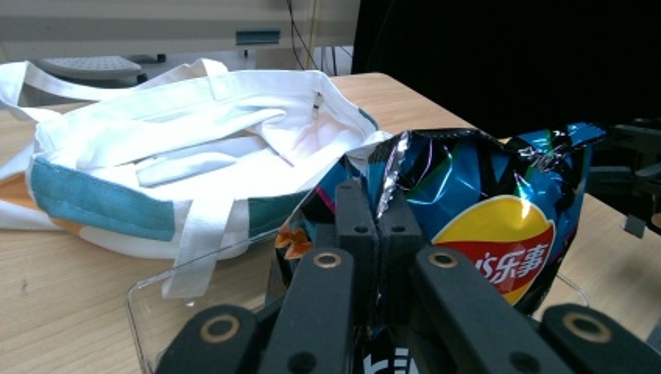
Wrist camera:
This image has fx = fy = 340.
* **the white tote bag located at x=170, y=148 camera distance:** 14.3 in
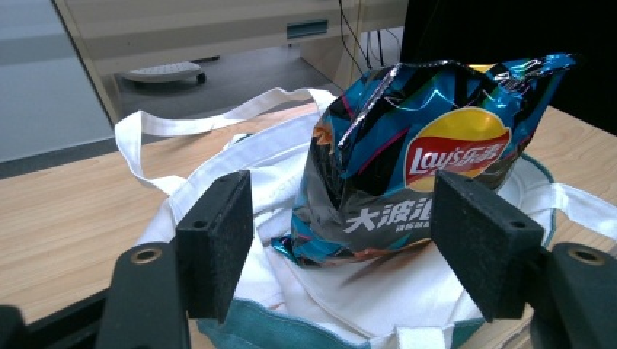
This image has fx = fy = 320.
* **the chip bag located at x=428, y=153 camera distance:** 6.4 in
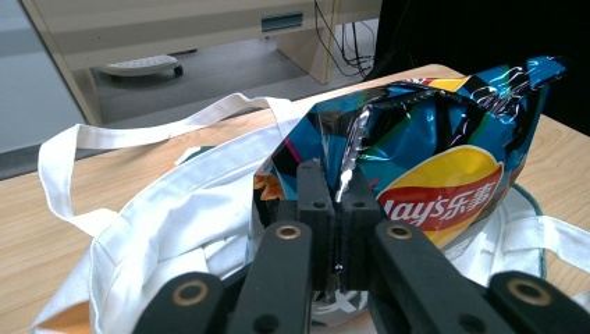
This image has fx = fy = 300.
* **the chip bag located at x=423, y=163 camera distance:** 4.3 in
